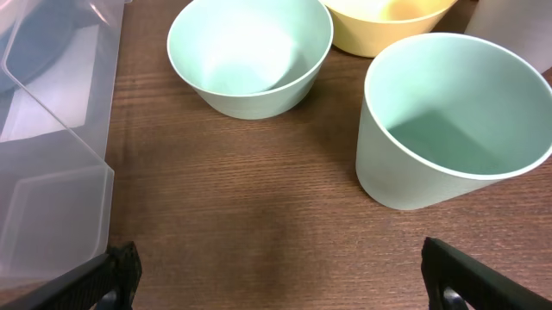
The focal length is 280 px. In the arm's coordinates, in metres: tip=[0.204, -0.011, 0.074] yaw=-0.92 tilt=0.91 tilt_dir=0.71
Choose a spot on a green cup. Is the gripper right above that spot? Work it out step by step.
Green cup: at (454, 133)
Where the gripper would land: (283, 275)
Error right in the picture ≈ 0.106 m
Error up in the picture ≈ 0.076 m
Picture right, in the arm's axes = (cos(yaw), sin(yaw)) = (cos(-0.92), sin(-0.92)) = (0.606, -0.796)
Picture up, in the arm's axes = (-sin(yaw), cos(yaw)) = (0.796, 0.606)
Move = error right · picture right + error up · picture up = 0.106 · (0.606, -0.796) + 0.076 · (0.796, 0.606) = (0.125, -0.038) m
Target = tip + move = (0.204, -0.011) + (0.125, -0.038) = (0.329, -0.049) m
Length of the move = √(0.125² + (-0.038)²) = 0.131 m
Lined up (within 0.02 m)? 0.131 ≥ 0.02, so no
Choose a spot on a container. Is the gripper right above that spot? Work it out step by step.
Container: at (67, 119)
Where the gripper would land: (283, 275)
Error right in the picture ≈ -0.149 m
Error up in the picture ≈ 0.097 m
Picture right, in the arm's axes = (cos(yaw), sin(yaw)) = (cos(-0.92), sin(-0.92)) = (0.606, -0.796)
Picture up, in the arm's axes = (-sin(yaw), cos(yaw)) = (0.796, 0.606)
Move = error right · picture right + error up · picture up = -0.149 · (0.606, -0.796) + 0.097 · (0.796, 0.606) = (-0.013, 0.177) m
Target = tip + move = (0.204, -0.011) + (-0.013, 0.177) = (0.191, 0.166) m
Length of the move = √((-0.013)² + 0.177²) = 0.177 m
Lined up (within 0.02 m)? 0.177 ≥ 0.02, so no
